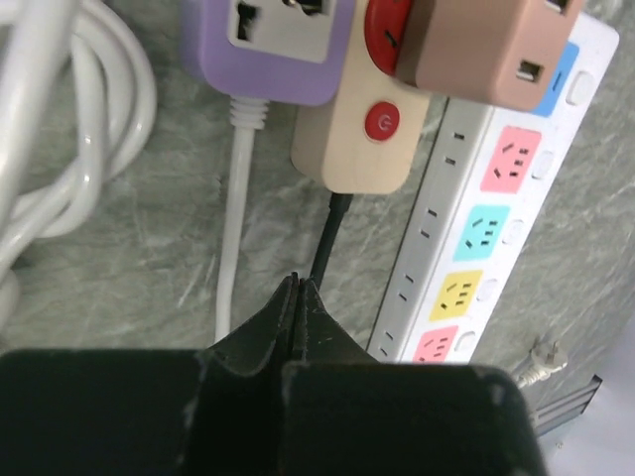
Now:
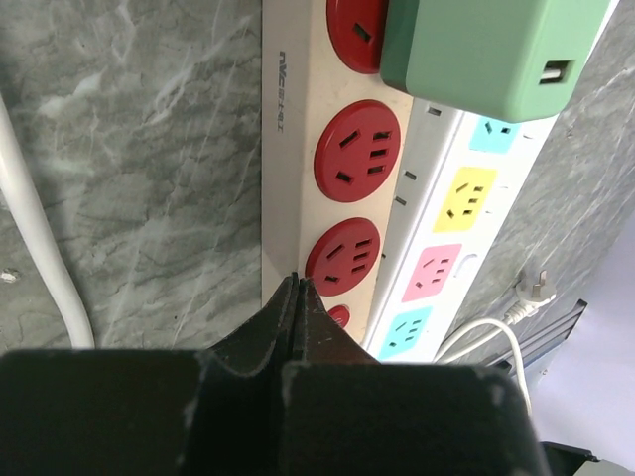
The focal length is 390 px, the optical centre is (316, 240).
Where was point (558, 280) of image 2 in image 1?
[575, 352]
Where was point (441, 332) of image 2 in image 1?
hidden
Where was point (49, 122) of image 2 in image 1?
[278, 201]
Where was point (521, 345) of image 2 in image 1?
[537, 412]
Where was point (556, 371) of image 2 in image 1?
[571, 446]
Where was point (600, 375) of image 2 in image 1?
[616, 454]
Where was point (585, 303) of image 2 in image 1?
[600, 380]
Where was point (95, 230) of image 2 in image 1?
[277, 268]
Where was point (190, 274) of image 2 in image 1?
hidden
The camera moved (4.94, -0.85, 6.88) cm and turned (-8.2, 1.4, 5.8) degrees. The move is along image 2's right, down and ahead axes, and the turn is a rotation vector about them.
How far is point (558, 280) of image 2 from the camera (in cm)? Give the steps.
Same point in image 1: (575, 352)
Lens distortion: small
Corrected for the turn = (575, 352) rotated by (8.2, -1.4, -5.8) degrees = (562, 268)
Parallax in y = 268 − 280 = -12 px
Pixels from centre = 268 − 240 = 28 px
Depth = (focal length × move down − pixels from centre × move ahead) / parallax = (390 × (-0.85) − 28 × 6.88) / (-12) = (-331.5 − 192.64) / (-12) = -524.14 / (-12) = 43.7 cm
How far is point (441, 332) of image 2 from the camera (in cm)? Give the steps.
Same point in image 1: hidden, so can't triangulate
Depth by eye ≈ 25.1 cm
